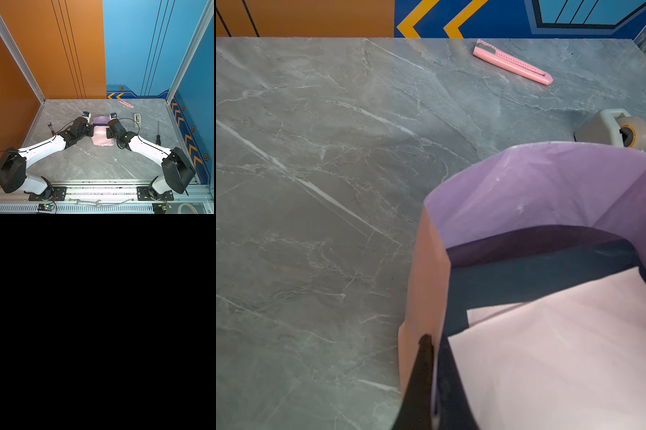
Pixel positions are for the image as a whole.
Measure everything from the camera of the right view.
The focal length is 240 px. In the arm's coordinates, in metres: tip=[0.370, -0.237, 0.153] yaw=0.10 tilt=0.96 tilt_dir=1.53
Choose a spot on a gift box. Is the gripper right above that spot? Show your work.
Gift box: at (528, 283)
Spot straight below the gripper: (403, 348)
Error right in the image: about 0.048 m
Error up in the image: about 0.026 m
Image right, in the arm's axes = (cos(yaw), sin(yaw)) = (cos(0.10), sin(0.10)) = (0.995, 0.100)
Image up, in the arm's axes = (-sin(yaw), cos(yaw)) = (-0.100, 0.995)
Move = error right * image right + error up * image up = 0.048 * (0.995, 0.100) + 0.026 * (-0.100, 0.995) = (0.045, 0.031) m
Target = tip + move = (0.370, -0.237) + (0.045, 0.031) = (0.415, -0.206) m
Distance to move = sqrt(0.045^2 + 0.031^2) = 0.055 m
Lined up (within 0.02 m)? 0.055 >= 0.02, so no
